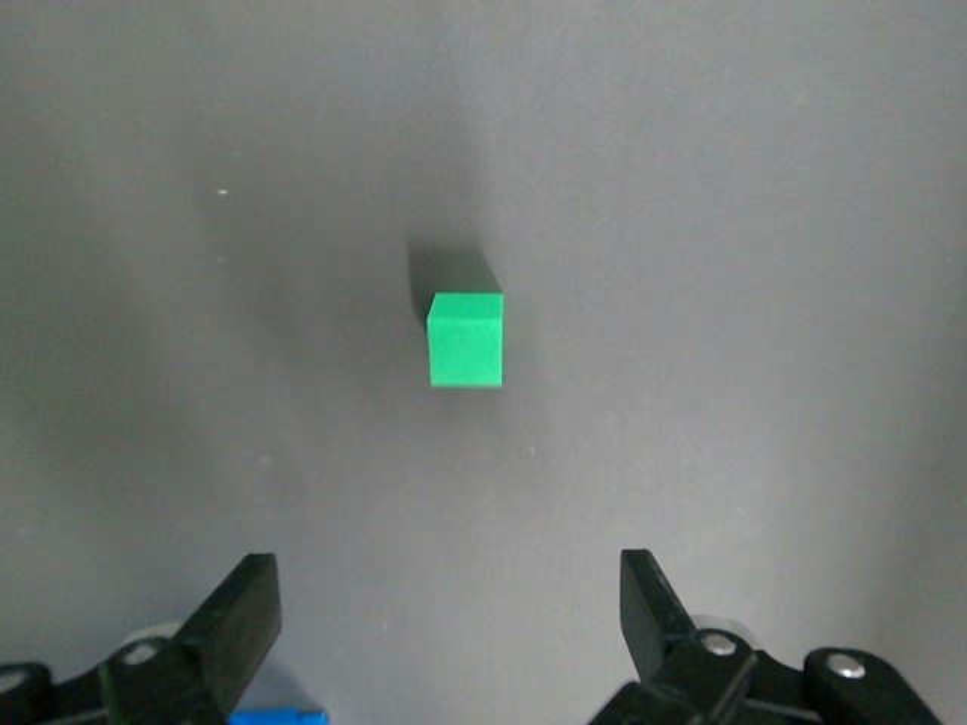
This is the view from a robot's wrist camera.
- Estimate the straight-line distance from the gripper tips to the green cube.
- Roughly 13.9 centimeters.
